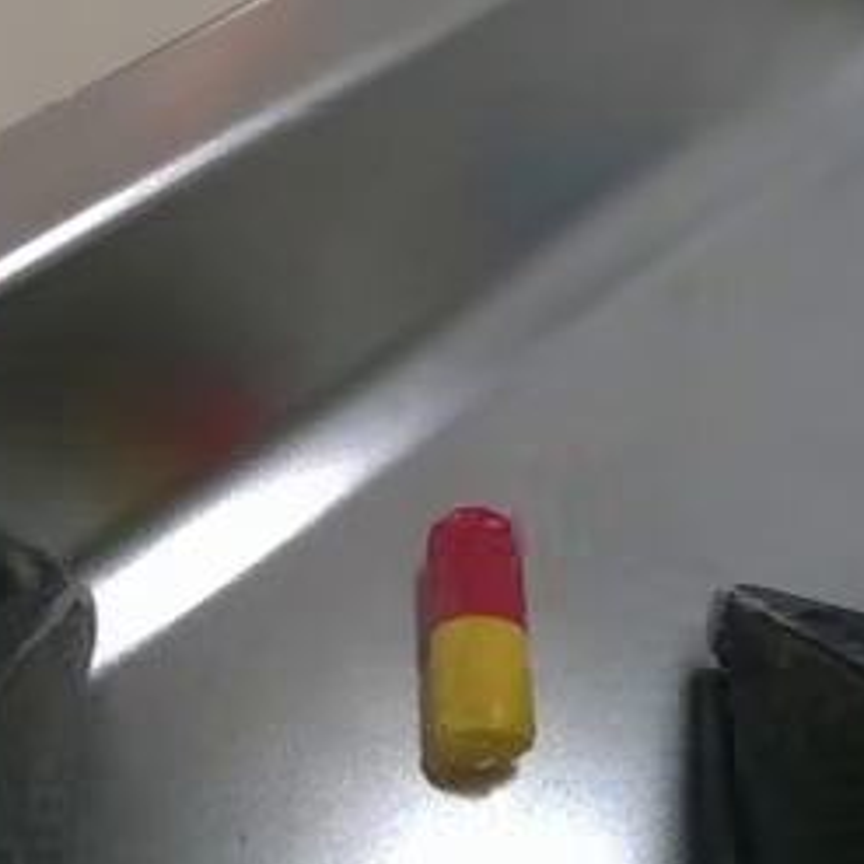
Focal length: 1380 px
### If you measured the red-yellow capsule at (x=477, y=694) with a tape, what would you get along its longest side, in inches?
0.8 in

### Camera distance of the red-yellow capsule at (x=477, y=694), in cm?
10.0 cm

